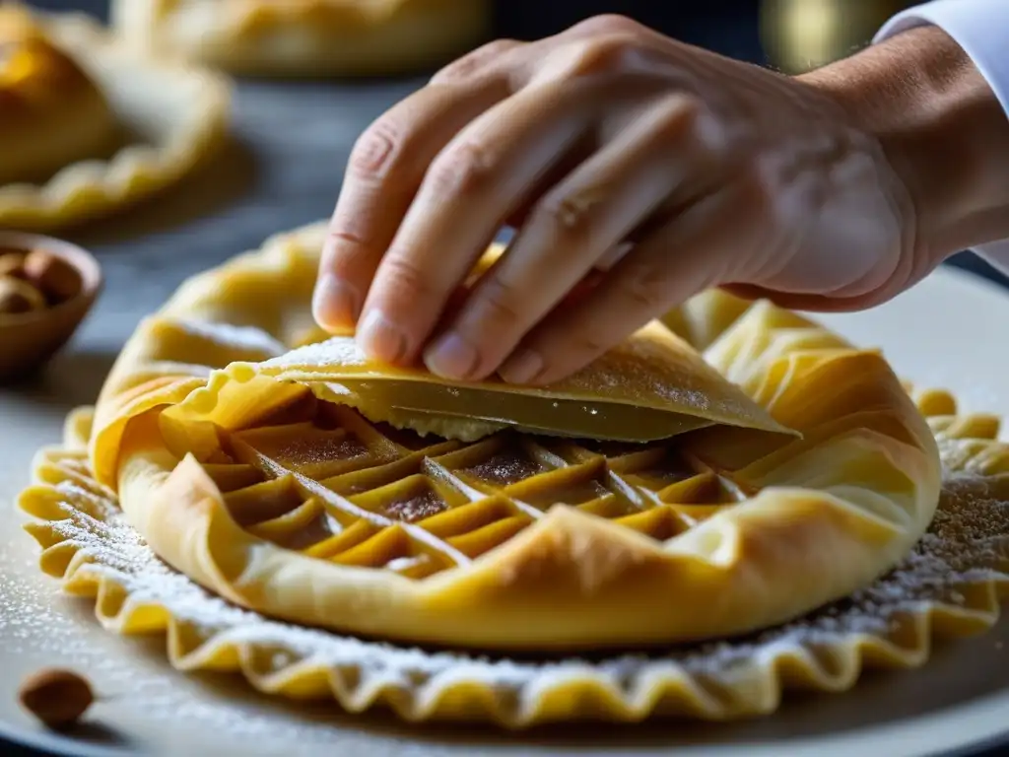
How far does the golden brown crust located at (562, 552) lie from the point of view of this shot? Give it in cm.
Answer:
about 54.2 cm
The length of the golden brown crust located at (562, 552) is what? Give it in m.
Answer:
about 0.215 m
